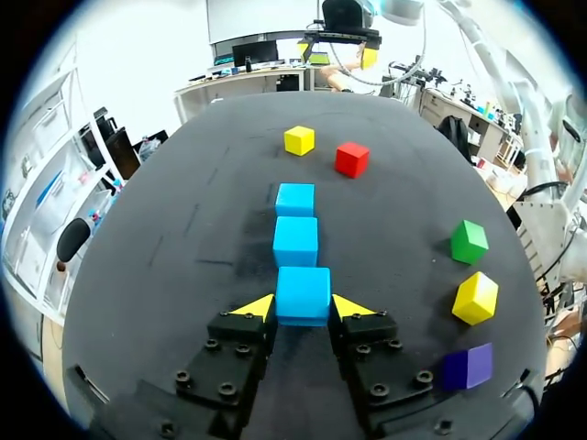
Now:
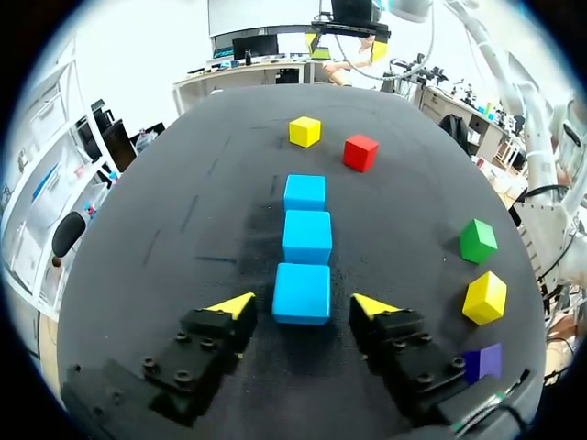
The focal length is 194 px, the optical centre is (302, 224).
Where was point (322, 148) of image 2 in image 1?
[316, 155]
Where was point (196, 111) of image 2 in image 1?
[197, 120]
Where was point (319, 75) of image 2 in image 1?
[319, 80]
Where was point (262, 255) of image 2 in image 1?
[256, 258]
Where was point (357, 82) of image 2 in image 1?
[355, 86]
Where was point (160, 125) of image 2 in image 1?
[163, 132]
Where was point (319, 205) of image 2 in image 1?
[308, 212]
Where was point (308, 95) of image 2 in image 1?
[305, 103]
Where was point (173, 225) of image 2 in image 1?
[176, 232]
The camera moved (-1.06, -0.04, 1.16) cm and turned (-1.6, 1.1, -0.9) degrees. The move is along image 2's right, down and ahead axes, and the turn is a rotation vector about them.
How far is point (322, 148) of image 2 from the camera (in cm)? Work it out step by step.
Same point in image 1: (316, 155)
Lens distortion: small
Without the rotation = (316, 155) rotated by (1.6, -1.1, 0.9) degrees = (314, 149)
Shift in x = 314 − 322 = -8 px, too small to triangulate
Depth ≈ 24.4 cm
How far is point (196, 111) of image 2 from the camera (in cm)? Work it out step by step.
Same point in image 1: (197, 120)
Lens distortion: too large to triangulate
Depth ≈ 39.3 cm
